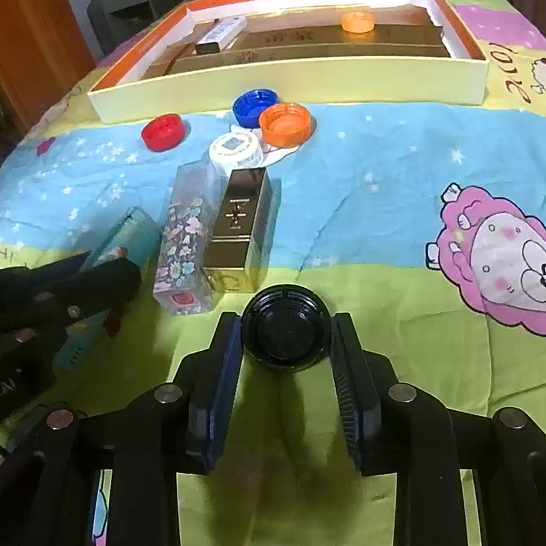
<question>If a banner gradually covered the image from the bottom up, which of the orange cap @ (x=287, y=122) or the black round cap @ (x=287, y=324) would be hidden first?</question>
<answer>The black round cap.</answer>
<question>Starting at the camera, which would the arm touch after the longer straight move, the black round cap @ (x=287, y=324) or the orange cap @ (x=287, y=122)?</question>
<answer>The orange cap.</answer>
